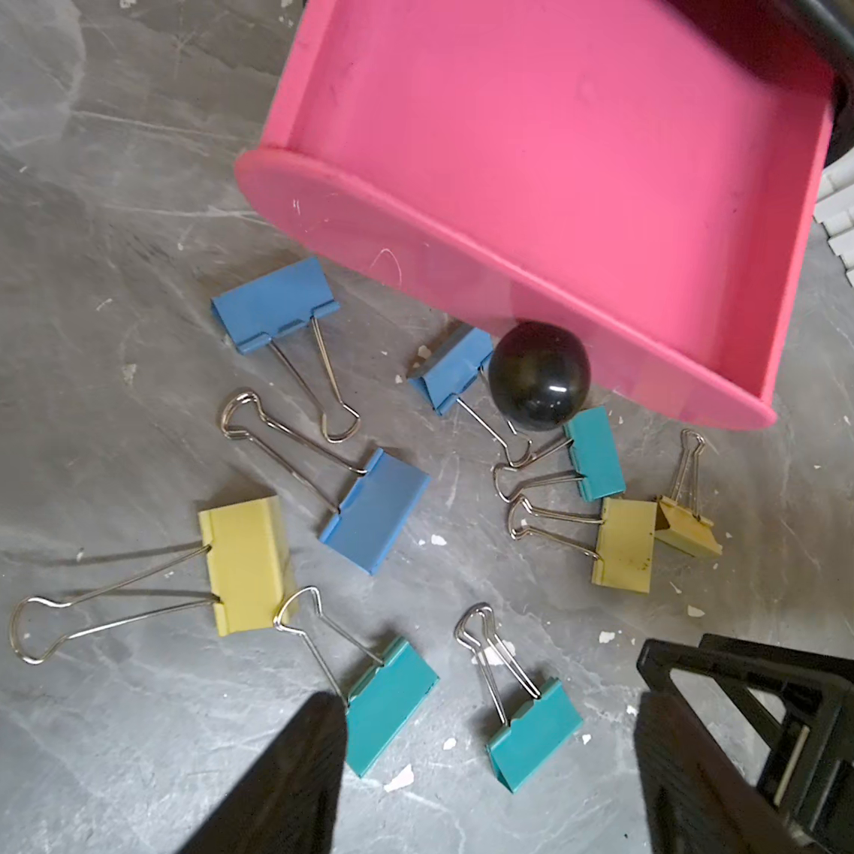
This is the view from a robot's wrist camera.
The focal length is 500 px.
**Question:** Which way is the black knob, left or right of the gripper jaws?
**Answer:** right

**Question:** What is the vertical displacement of the black knob from the gripper axis in the gripper frame in centimetres?
**Answer:** 4.2 centimetres up

**Question:** Tell me the along-axis distance from the gripper's tips to the pale yellow binder clip at [246, 546]. Answer in centimetres.
**Answer:** 10.8 centimetres

**Question:** Along the approach vector, what's the offset from the TCP to the black knob in centimetres?
**Answer:** 7.3 centimetres

**Question:** How far past the fingertips, in the pointing direction, is the teal clip at [386, 696] in centimetres?
**Answer:** 9.3 centimetres

